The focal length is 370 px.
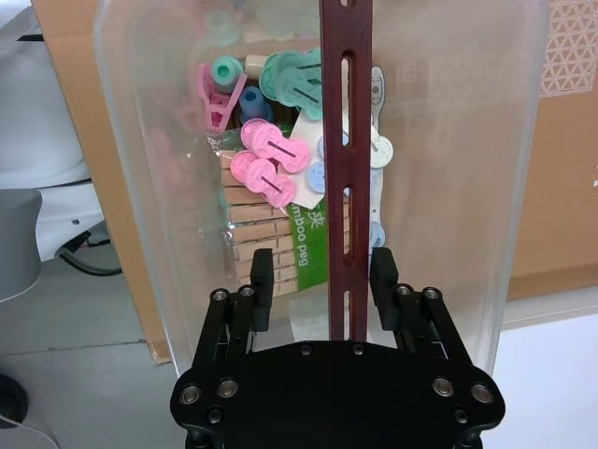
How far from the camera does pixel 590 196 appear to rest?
0.380 meters

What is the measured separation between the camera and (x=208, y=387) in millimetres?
109

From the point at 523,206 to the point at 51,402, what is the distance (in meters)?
1.221

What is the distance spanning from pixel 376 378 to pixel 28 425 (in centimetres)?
130.2

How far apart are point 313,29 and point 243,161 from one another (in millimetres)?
118

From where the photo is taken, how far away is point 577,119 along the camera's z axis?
0.347 m

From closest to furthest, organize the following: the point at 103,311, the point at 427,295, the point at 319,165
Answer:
1. the point at 427,295
2. the point at 319,165
3. the point at 103,311

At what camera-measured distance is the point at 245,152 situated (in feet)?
0.910

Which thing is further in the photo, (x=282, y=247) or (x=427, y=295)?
(x=282, y=247)

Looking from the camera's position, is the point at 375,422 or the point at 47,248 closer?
the point at 375,422

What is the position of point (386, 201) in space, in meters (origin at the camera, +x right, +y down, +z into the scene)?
(0.086, -0.023, 0.355)

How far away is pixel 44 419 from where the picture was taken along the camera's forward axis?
1.021m

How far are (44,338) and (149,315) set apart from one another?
30.68 inches

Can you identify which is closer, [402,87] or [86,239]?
[402,87]

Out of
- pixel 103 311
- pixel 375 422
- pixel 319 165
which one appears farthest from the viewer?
pixel 103 311

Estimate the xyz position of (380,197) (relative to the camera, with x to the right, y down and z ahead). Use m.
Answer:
(0.080, -0.026, 0.352)

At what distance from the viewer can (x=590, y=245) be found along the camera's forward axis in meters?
0.402

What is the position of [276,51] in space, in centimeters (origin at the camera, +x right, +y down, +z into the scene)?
(-1.6, -13.6, 28.7)

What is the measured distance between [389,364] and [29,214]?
344mm

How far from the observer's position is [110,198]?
32.2cm

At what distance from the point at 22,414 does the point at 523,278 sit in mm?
1221

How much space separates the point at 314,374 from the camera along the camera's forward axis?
0.113 m

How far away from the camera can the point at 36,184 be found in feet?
1.437
